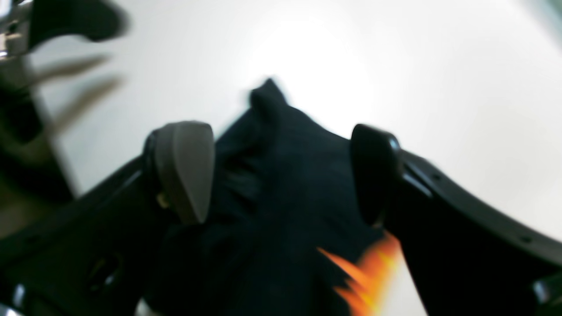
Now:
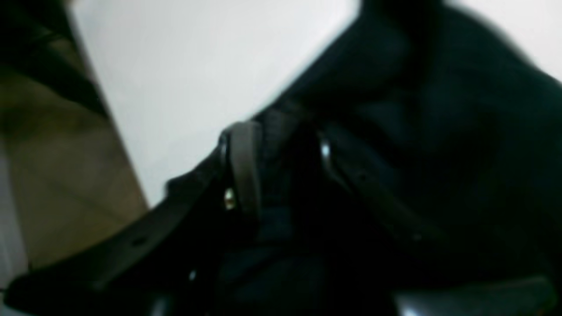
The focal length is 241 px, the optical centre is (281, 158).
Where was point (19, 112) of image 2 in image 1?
out of view
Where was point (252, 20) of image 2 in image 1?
[179, 106]
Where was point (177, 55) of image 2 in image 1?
[126, 129]
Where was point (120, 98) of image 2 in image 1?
[81, 162]
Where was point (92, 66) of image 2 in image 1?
[56, 140]
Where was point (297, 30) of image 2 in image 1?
[209, 111]
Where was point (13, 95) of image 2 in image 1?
out of view
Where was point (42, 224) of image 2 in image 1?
out of view
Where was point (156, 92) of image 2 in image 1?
[111, 155]
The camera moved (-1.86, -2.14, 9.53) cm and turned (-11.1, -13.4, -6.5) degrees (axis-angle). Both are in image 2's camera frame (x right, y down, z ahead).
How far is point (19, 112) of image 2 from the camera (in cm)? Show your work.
Same point in image 1: out of view, so can't triangulate
Depth by eye ≈ 111.2 cm
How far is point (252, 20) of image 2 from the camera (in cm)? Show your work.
Same point in image 1: (179, 106)
Lens distortion: small
With the camera's turn undone = (179, 106) rotated by (11.1, 13.4, 6.5) degrees = (245, 51)
Disparity in y = 51 − 20 = 31 px
Pixels from centre = 51 − 158 = -107 px
Depth = (focal length × move down − pixels from centre × move ahead) ÷ disparity = (241 × (-2.14) − (-107) × 9.53) ÷ 31 = (-515.74 − (-1019.71)) ÷ 31 = 503.97 ÷ 31 = 16.3 cm
